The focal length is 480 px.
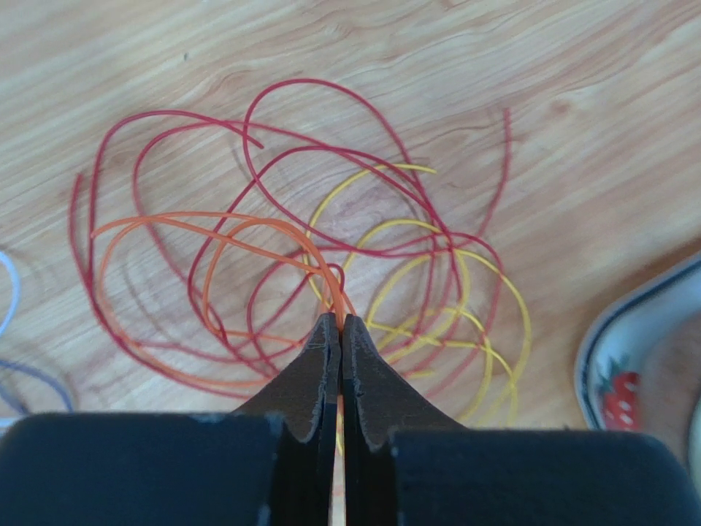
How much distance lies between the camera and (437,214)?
0.25 m

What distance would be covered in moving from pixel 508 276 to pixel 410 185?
0.08m

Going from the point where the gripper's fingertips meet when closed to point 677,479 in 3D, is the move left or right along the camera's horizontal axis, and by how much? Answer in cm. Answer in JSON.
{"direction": "right", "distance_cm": 2.4}

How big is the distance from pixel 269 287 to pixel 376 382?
15.4 centimetres

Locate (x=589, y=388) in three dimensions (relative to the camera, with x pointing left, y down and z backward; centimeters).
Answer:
(-13.5, 7.1, -26.8)

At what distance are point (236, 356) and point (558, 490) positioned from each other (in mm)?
224

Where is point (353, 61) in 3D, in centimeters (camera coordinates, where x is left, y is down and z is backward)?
(-0.1, -9.7, -22.9)

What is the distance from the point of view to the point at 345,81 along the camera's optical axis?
0.23m

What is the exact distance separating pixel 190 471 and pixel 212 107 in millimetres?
214

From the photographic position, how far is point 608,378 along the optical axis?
0.28m

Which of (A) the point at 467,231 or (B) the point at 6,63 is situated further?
(A) the point at 467,231

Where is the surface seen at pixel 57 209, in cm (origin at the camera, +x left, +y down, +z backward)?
(13.3, -2.4, -21.1)

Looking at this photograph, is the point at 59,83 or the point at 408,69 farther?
the point at 408,69

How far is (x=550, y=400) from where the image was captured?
284 mm

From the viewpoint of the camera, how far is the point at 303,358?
103mm

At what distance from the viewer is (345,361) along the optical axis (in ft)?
0.34

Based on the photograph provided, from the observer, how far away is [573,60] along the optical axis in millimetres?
252

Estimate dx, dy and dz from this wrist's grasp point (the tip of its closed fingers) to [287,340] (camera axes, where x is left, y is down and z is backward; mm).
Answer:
(30, 19, -95)

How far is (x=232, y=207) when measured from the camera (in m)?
0.23

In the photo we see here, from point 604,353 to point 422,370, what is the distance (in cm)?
10.8

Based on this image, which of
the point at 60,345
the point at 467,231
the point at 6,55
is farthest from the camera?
the point at 467,231

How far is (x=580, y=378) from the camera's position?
0.27 meters

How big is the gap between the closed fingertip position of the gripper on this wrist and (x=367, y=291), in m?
0.10

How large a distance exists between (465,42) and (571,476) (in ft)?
0.81

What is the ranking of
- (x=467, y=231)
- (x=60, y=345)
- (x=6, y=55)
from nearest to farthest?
(x=6, y=55), (x=60, y=345), (x=467, y=231)

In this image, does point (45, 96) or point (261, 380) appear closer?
point (45, 96)

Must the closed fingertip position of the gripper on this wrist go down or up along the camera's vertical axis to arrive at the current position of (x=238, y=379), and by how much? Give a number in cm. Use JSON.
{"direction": "down", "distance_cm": 3.9}
